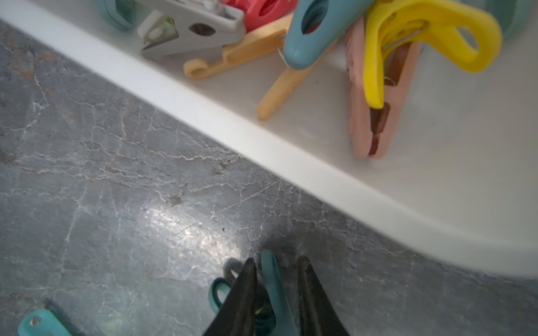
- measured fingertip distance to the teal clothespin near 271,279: 0.4 centimetres
